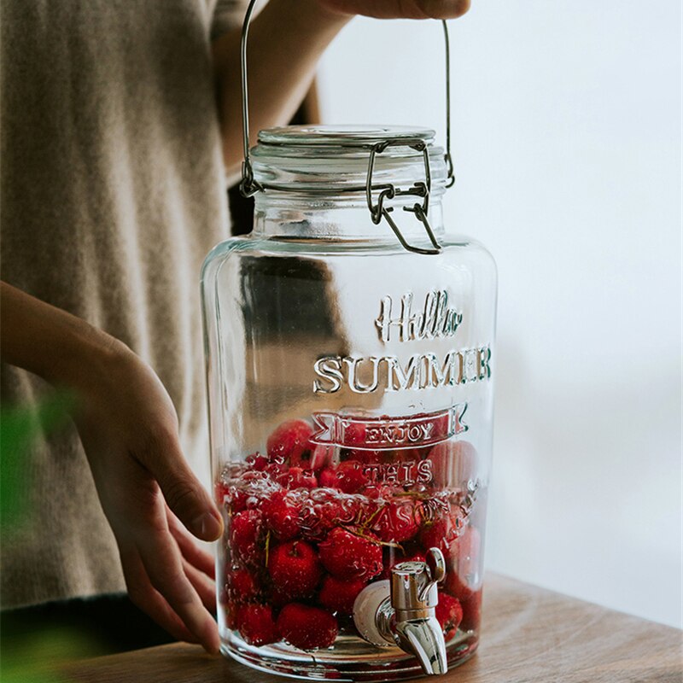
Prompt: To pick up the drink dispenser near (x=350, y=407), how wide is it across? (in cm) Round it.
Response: 15 cm

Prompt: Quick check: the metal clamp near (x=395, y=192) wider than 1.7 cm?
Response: yes

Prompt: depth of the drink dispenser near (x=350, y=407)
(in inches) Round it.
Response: 33 in

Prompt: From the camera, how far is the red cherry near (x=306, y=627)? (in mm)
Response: 815 mm

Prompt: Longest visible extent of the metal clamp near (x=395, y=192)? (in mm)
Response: 62 mm

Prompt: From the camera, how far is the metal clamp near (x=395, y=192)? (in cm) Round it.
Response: 83 cm

